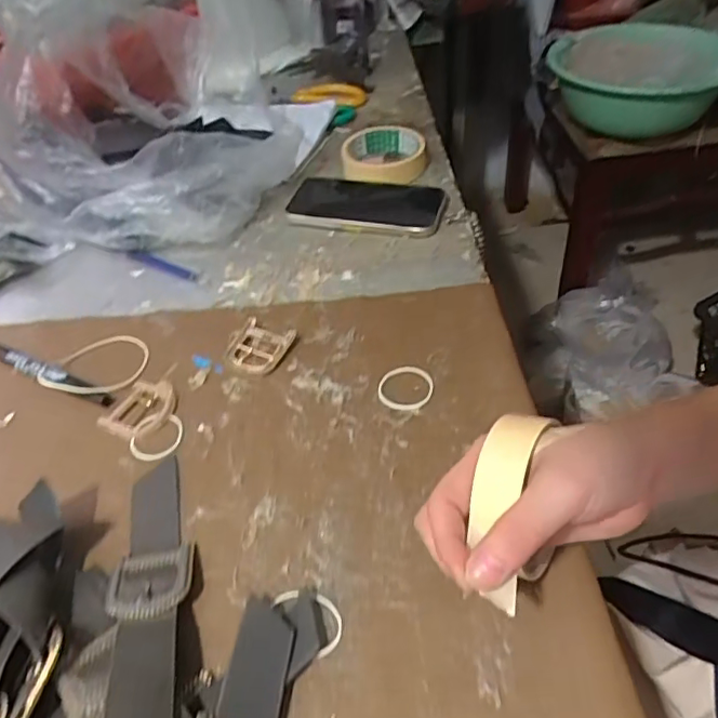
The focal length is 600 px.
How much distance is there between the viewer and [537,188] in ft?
5.744

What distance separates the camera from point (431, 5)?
38.54 inches

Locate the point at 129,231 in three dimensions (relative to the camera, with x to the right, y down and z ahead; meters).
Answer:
(-0.214, -0.119, 0.564)

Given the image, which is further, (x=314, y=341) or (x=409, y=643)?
(x=314, y=341)

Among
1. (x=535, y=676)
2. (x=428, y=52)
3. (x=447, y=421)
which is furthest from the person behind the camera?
(x=428, y=52)

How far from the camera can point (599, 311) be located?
1.218 meters

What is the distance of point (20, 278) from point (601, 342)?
1.017 metres

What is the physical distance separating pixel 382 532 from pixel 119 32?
62.8cm

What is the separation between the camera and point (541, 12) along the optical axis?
1220 millimetres

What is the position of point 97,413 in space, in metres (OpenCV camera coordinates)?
(-0.200, 0.042, 0.465)

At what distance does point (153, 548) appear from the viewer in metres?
0.377

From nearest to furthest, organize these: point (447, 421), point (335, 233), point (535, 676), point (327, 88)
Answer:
point (535, 676), point (447, 421), point (335, 233), point (327, 88)

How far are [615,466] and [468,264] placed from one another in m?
0.297

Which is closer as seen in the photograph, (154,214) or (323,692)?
(323,692)

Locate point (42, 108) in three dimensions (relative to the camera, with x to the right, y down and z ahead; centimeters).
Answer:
(-27.7, -21.9, 52.9)

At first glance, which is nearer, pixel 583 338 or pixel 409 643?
pixel 409 643

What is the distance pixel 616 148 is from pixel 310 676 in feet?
3.461

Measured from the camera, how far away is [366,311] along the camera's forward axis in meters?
0.521

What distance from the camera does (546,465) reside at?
0.290m

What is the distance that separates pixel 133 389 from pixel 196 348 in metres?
0.060

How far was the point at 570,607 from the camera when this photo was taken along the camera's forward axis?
1.072ft

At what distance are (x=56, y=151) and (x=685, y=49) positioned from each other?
1.019 m

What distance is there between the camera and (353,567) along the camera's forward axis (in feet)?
1.180
